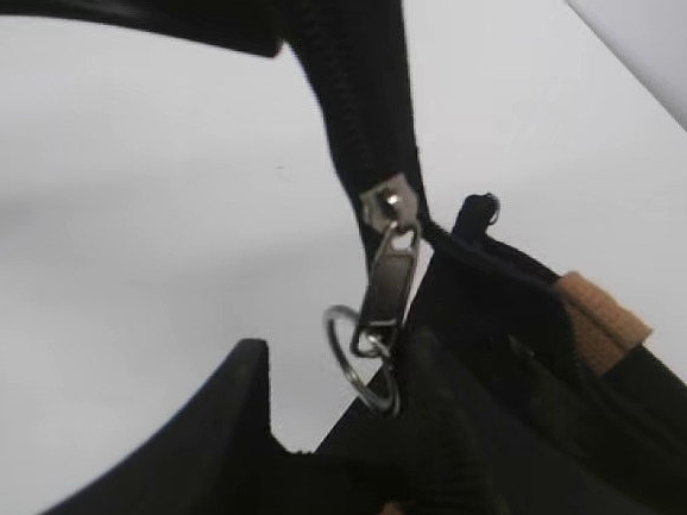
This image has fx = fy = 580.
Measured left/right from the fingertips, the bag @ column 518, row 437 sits 25 mm to the right.
